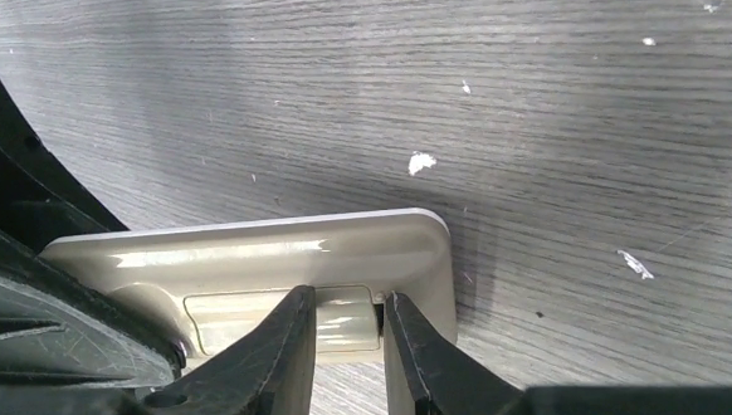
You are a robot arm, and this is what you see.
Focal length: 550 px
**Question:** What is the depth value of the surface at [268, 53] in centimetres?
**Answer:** 19.4 cm.

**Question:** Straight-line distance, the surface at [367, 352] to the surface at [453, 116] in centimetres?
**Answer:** 7.2 cm.

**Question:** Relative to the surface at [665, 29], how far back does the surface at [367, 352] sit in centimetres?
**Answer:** 4.3 cm.

